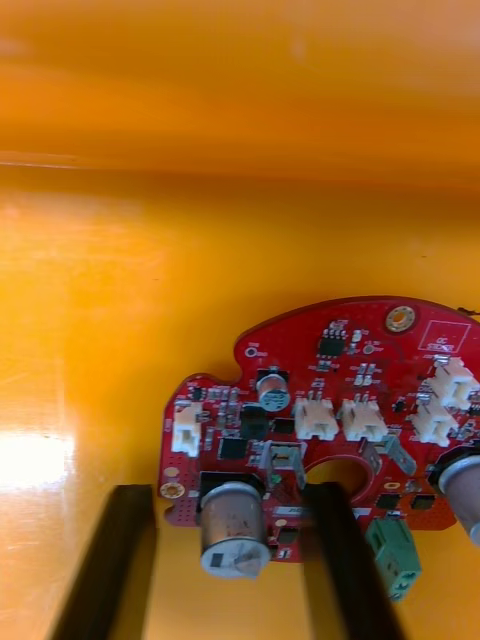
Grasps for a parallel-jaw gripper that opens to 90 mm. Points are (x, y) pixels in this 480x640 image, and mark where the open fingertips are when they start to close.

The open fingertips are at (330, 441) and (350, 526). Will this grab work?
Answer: No

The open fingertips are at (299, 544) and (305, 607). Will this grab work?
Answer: No

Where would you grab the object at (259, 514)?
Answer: [[157, 518], [307, 502]]

